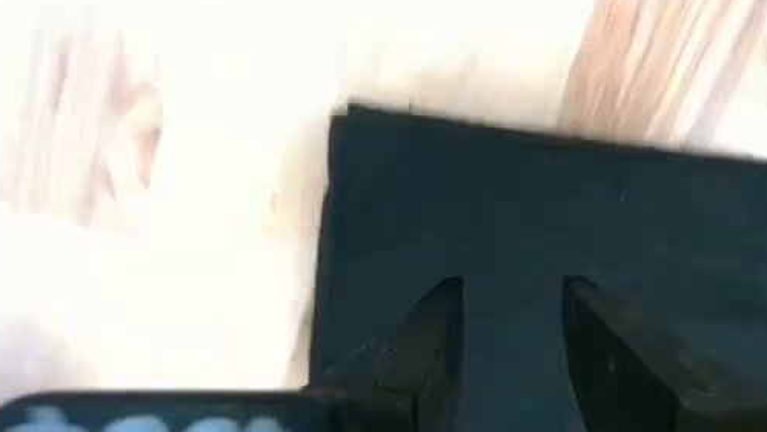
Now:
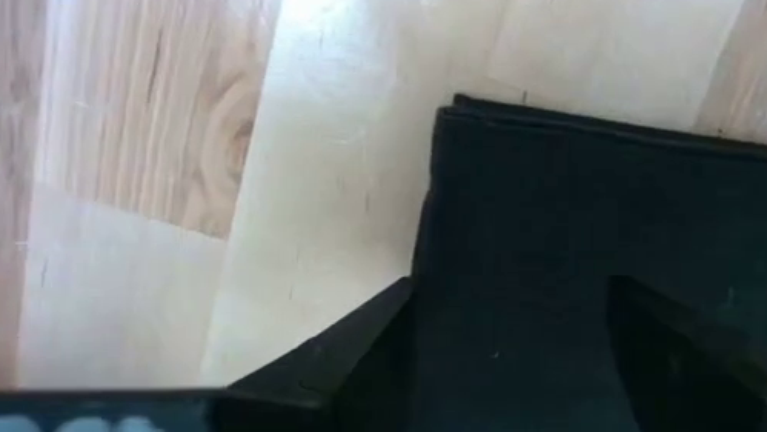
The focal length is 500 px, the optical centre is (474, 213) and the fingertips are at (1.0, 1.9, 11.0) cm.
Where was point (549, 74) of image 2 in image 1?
[431, 83]
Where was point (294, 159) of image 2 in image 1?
[202, 163]
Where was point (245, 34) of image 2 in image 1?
[149, 50]
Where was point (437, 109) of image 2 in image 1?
[331, 116]
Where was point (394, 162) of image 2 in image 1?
[294, 162]
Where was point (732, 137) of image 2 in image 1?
[586, 137]
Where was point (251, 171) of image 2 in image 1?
[161, 176]
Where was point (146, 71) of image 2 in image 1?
[53, 82]
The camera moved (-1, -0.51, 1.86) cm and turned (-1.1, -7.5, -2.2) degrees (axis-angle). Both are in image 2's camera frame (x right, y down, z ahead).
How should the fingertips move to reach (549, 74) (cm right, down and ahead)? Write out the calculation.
In image 1: (431, 83)
Lens distortion: small
With the camera's turn undone = (431, 83) rotated by (1.1, 7.5, 2.2) degrees = (502, 73)
Shift in x = 502 - 549 = -47 px
Pixels from centre = 502 - 474 = 28 px
Depth = (focal length * move right - pixels from centre * move ahead) / shift = (500 * (-1) - 28 * 1.86) / (-47) = (-500 - 52.08) / (-47) = -552.08 / (-47) = 11.7 cm
Right of the camera = (x - centre x) * depth / focal length = (549 - 474) * 11.7 / 500 = 1.8 cm
Down from the camera = (y - centre y) * depth / focal length = (74 - 213) * 11.7 / 500 = -3.3 cm
From the fingertips = (right, down, depth) - fingertips = (1.8, -3.3, 11.7) - (1.0, 1.9, 11.0) = (0.8, -5.2, 0.7) cm
Is that point where the fingertips would close? no
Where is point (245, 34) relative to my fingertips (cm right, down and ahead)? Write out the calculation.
In image 1: (149, 50)
Lens distortion: small
With the camera's turn undone = (149, 50) rotated by (1.1, 7.5, 2.2) degrees = (240, 41)
Shift in y = 41 - 34 = 7 px, too small to triangulate
Depth by eye ~ 10.4 cm
Right of the camera = (x - centre x) * depth / focal length = (245 - 474) * 10.4 / 500 = -4.8 cm
Down from the camera = (y - centre y) * depth / focal length = (34 - 213) * 10.4 / 500 = -3.7 cm
From the fingertips = (right, down, depth) - fingertips = (-4.8, -3.7, 10.4) - (1.0, 1.9, 11.0) = (-5.8, -5.6, -0.6) cm
Is that point where the fingertips would close? no
